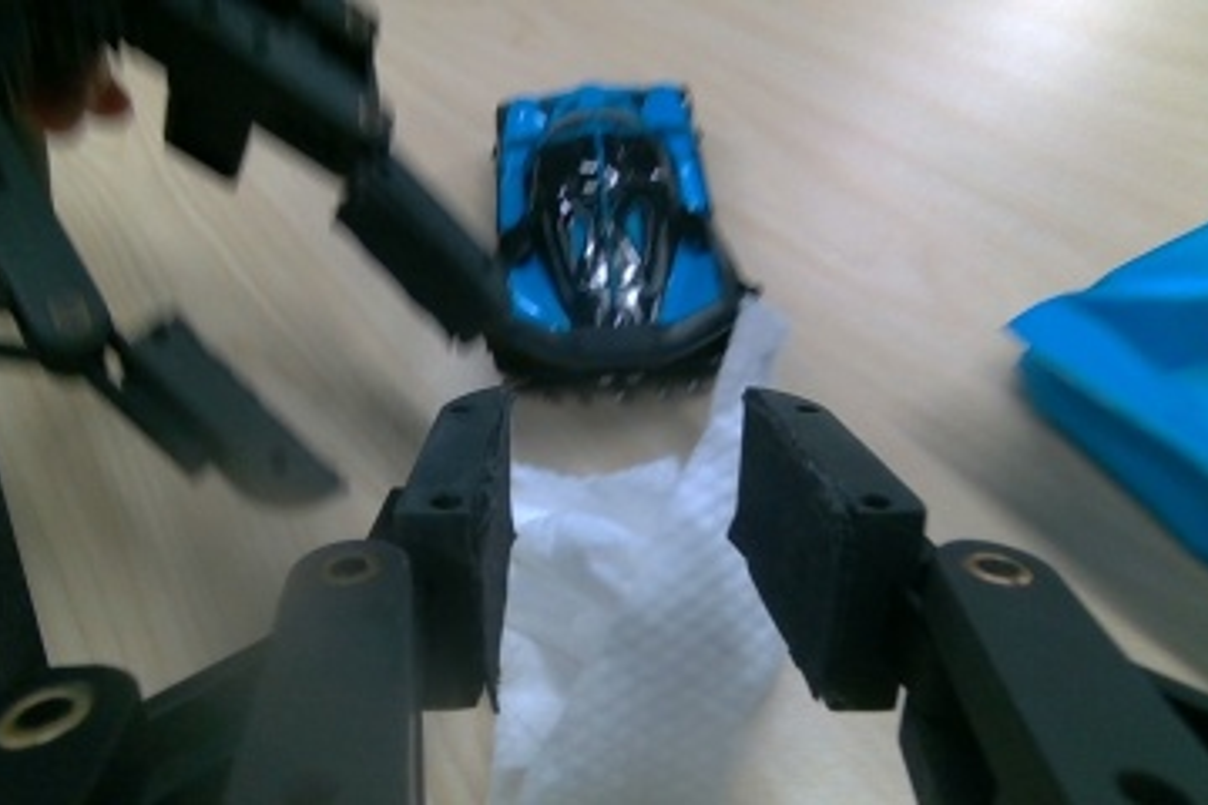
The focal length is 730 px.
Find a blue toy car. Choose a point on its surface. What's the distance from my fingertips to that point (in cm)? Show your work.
Where the fingertips would meet: at (620, 444), depth ≈ 11.2 cm
Blue toy car: at (619, 276), depth ≈ 18.2 cm
Forward = object depth - fingertip depth = 18.2 - 11.2 = 7.0 cm
Right of the fingertips ≈ 0.5 cm
Down from the fingertips ≈ -3.8 cm
Distance = sqrt(forward^2 + right^2 + down^2) = sqrt(7.0^2 + 0.5^2 + (-3.8)^2) = 8.0 cm
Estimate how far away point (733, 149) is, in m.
0.26
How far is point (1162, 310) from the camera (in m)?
0.14
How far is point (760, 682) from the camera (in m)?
0.15
